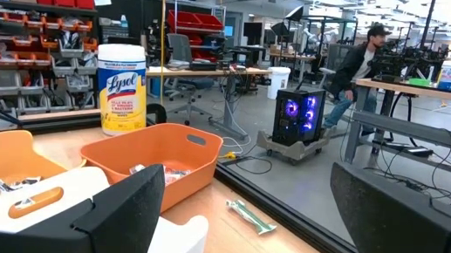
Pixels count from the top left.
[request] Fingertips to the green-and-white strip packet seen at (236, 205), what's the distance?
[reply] 13.4 in.
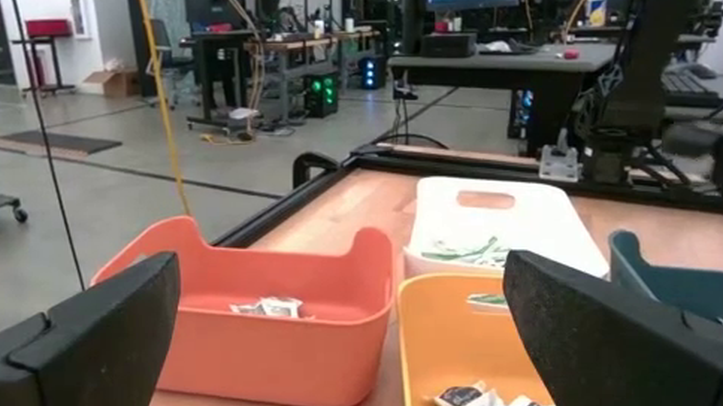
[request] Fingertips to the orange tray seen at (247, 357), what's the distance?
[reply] 8.5 in.
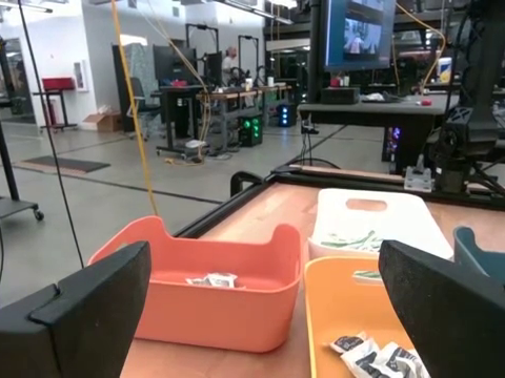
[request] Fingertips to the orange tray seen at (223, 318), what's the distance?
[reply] 8.2 in.
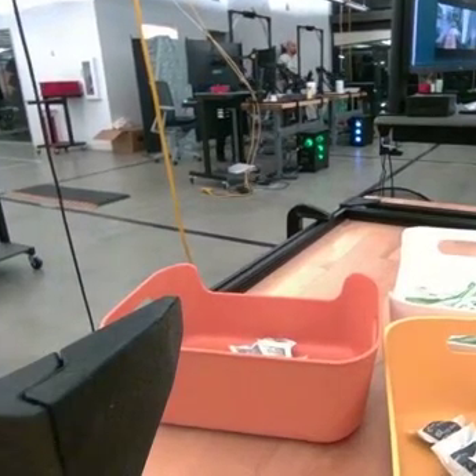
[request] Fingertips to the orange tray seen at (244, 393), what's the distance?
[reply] 8.5 in.
